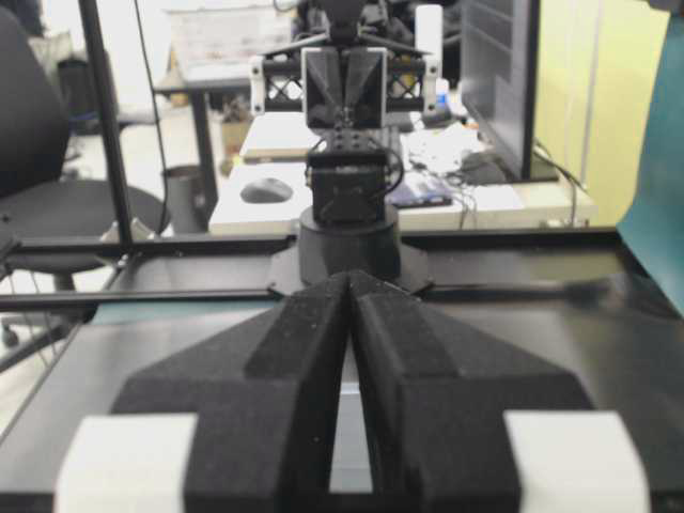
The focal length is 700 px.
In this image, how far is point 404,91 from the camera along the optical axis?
0.61 m

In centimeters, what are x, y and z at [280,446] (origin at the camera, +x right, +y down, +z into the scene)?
(-0.6, 2.0, 7.8)

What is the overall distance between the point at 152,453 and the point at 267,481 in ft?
0.05

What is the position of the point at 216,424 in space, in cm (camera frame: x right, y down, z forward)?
(-1.4, 1.8, 7.9)

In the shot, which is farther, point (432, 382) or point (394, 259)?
point (394, 259)

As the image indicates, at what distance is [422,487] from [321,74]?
20.04 inches

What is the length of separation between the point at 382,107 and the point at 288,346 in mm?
495

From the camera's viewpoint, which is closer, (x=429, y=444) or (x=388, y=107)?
(x=429, y=444)

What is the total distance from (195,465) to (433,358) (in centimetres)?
3.4

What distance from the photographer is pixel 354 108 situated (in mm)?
568

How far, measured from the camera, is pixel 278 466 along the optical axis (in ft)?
0.25

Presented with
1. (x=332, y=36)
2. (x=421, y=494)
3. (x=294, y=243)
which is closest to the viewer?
(x=421, y=494)

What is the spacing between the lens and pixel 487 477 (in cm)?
7.3

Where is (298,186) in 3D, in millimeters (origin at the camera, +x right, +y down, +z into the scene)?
(-68, -139, 1206)

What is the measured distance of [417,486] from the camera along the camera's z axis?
77 mm

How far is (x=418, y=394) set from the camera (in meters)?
0.08

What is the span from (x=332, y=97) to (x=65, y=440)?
34.2 centimetres

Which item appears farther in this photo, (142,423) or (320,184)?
(320,184)

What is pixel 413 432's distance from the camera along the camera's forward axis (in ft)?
0.26

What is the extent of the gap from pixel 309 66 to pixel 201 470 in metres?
0.51

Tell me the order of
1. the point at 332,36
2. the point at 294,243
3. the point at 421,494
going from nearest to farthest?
the point at 421,494 → the point at 332,36 → the point at 294,243

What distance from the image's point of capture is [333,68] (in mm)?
552

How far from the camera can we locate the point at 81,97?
12.333ft
